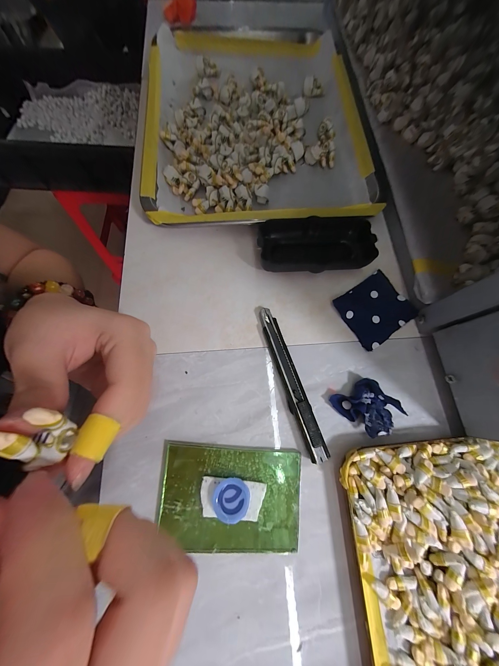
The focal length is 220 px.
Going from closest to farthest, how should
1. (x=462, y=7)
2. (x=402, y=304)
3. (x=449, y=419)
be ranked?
(x=449, y=419) < (x=402, y=304) < (x=462, y=7)

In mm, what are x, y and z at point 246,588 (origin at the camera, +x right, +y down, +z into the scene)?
(-2, 178, 150)

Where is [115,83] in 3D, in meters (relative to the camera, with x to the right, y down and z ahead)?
(-0.402, -0.747, 0.644)

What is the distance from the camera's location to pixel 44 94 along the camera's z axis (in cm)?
64.4

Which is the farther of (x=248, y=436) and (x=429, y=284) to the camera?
(x=429, y=284)

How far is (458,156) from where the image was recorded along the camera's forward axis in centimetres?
23.3

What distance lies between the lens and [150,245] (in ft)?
0.753

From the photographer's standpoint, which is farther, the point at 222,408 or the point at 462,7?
the point at 462,7

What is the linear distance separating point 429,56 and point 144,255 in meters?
0.397

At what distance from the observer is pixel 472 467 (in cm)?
15.8

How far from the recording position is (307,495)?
0.548 feet

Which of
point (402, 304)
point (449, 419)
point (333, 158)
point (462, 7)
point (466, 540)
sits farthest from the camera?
point (462, 7)

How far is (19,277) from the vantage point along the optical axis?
23.8 cm

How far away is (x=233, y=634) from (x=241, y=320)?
221 millimetres

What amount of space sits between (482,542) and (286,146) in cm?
38.2

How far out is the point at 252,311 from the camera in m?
0.211

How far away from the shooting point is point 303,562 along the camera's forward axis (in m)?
0.155

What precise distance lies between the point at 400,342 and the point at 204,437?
0.199 metres

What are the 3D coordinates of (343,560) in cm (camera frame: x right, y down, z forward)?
(6.8, 16.5, 15.6)

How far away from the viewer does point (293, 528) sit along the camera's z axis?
0.159m

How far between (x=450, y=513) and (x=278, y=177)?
1.115 feet

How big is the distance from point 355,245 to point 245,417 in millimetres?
197

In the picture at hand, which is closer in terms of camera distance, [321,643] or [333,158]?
[321,643]
